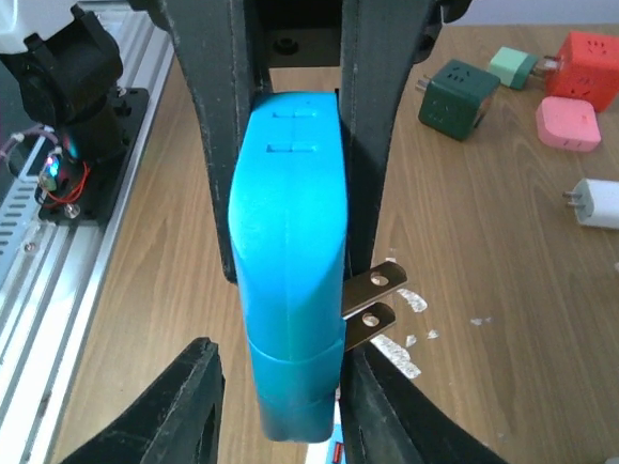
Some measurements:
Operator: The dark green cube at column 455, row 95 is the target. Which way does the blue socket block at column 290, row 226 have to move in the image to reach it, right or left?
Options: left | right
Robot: right
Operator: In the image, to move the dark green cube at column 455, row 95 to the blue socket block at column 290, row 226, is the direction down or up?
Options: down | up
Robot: down
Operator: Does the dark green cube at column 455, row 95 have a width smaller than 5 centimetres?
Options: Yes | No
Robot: No
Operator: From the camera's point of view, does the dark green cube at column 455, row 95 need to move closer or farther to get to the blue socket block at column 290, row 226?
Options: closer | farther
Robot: closer
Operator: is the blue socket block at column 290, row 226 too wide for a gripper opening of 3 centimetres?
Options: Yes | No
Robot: No
